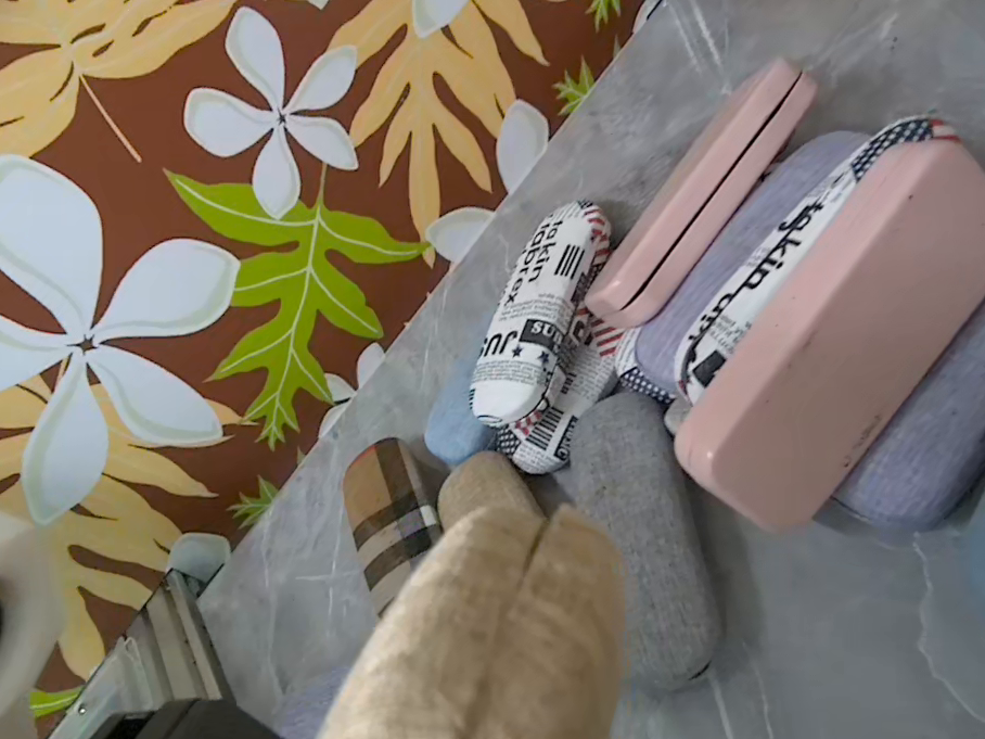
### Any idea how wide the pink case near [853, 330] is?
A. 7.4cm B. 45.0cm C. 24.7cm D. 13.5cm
A

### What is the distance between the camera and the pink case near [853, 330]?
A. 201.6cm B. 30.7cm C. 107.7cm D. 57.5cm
B

